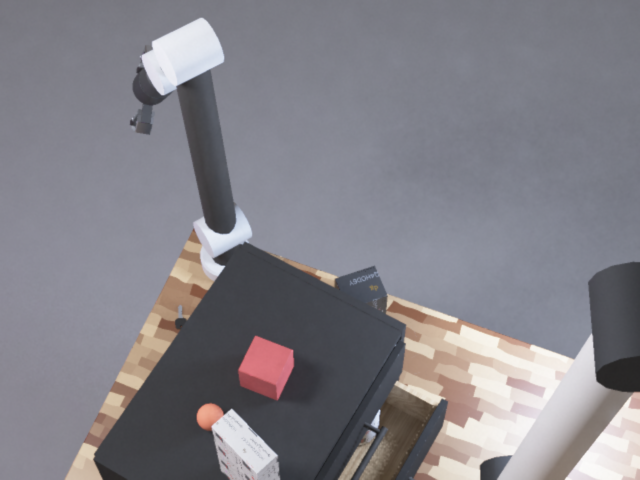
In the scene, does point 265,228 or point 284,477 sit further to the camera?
point 265,228

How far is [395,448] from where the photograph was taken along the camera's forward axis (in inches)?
83.49

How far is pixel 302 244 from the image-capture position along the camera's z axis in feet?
10.514

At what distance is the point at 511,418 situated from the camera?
2163 millimetres

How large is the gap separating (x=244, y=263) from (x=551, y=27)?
5.986 ft

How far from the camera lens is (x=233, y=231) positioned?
217.8cm

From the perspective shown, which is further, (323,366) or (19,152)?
(19,152)

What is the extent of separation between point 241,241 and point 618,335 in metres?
0.966

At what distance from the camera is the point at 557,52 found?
137.56 inches

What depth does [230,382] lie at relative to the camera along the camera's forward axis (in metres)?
1.902

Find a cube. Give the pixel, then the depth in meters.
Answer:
(266, 368), 1.847 meters

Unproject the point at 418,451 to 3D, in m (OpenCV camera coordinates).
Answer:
(0.154, 0.332, 2.001)

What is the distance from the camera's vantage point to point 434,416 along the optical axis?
6.658 feet

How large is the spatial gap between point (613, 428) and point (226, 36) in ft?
5.889

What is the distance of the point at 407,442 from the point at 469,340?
226 mm

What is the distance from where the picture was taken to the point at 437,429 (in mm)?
2087

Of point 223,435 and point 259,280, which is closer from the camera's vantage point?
point 223,435

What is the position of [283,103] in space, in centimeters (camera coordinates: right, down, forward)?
(-9.8, -36.5, 341.5)

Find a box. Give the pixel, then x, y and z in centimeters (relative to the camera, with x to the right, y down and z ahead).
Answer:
[243, 451], at (-10.0, 27.5, 166.2)
